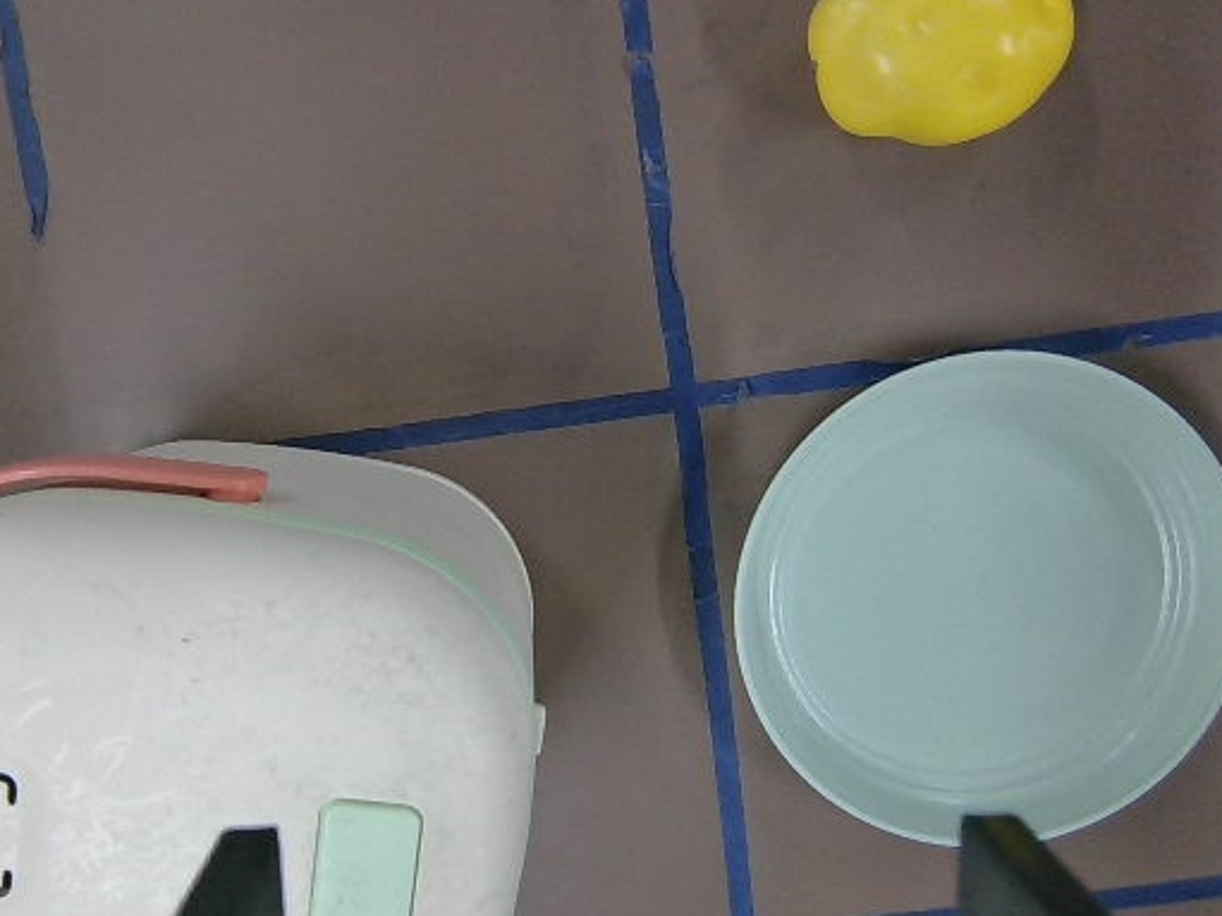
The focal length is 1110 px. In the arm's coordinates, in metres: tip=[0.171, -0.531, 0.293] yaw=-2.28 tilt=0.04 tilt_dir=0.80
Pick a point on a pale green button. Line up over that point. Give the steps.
Pale green button: at (369, 838)
Where the gripper would land: (592, 518)
Offset right in the picture ≈ -0.059 m
Offset up in the picture ≈ -0.052 m
Picture right, in the arm's axes = (cos(yaw), sin(yaw)) = (cos(-2.28), sin(-2.28)) = (-0.651, -0.759)
Picture up, in the arm's axes = (-sin(yaw), cos(yaw)) = (0.759, -0.651)
Move = offset right · picture right + offset up · picture up = -0.059 · (-0.651, -0.759) + (-0.052) · (0.759, -0.651) = (-0.001, 0.079) m
Goal = tip + move = (0.171, -0.531) + (-0.001, 0.079) = (0.170, -0.452) m
Distance to move = √((-0.001)² + 0.079²) = 0.079 m
Already lined up (within 0.02 m)? 0.079 ≥ 0.02, so no
